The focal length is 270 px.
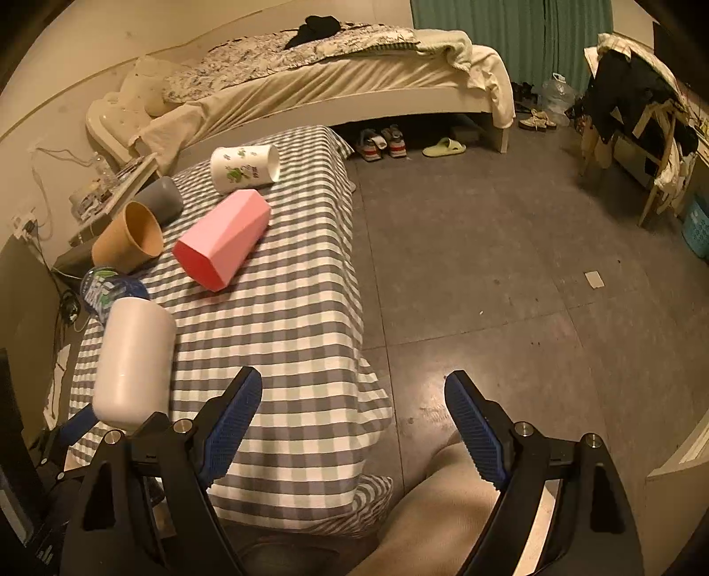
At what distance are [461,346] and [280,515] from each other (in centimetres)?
65.7

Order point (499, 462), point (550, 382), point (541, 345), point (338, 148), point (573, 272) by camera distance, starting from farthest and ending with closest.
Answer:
1. point (573, 272)
2. point (541, 345)
3. point (550, 382)
4. point (338, 148)
5. point (499, 462)

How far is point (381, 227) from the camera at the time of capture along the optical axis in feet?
3.231

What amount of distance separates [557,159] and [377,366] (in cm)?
161.3

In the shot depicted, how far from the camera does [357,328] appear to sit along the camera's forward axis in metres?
0.237

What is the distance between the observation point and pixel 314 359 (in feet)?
0.619

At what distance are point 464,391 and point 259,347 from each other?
0.518 ft

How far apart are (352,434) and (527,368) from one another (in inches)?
26.16

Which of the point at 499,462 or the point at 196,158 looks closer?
the point at 499,462

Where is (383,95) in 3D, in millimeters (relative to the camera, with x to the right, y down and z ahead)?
(128, -897, 963)

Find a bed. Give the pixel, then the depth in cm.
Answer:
(333, 75), 88.7 cm

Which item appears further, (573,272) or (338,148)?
(573,272)

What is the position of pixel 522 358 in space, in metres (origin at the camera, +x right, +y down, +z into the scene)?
(0.463, 0.167, 0.634)

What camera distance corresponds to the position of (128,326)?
159 mm

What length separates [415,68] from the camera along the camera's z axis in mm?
863

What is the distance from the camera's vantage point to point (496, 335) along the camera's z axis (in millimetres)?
687

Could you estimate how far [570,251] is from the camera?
2.593 feet

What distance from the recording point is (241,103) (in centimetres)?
92.6

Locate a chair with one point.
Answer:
(643, 120)
